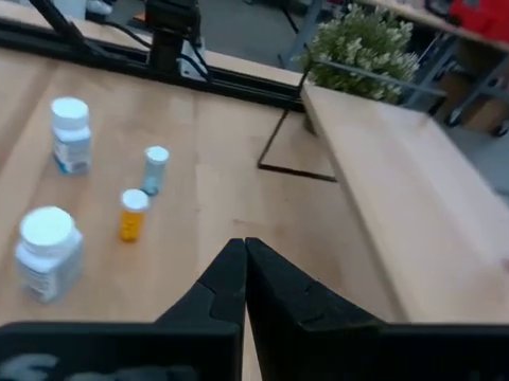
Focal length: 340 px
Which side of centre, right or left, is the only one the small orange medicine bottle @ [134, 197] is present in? left
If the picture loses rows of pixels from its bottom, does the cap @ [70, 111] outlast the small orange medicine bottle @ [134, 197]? yes
